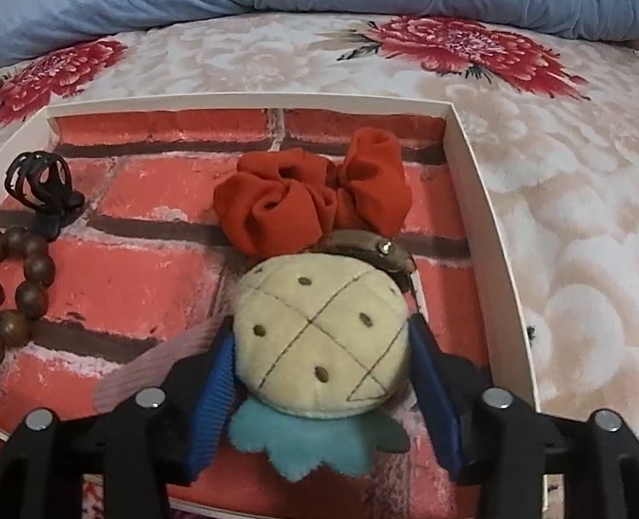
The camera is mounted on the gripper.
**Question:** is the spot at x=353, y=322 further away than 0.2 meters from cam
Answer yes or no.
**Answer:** no

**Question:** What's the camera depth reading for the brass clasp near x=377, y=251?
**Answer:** 0.146 meters

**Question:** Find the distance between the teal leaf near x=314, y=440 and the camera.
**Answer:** 0.094 meters

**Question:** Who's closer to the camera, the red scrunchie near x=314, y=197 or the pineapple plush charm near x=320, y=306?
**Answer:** the pineapple plush charm

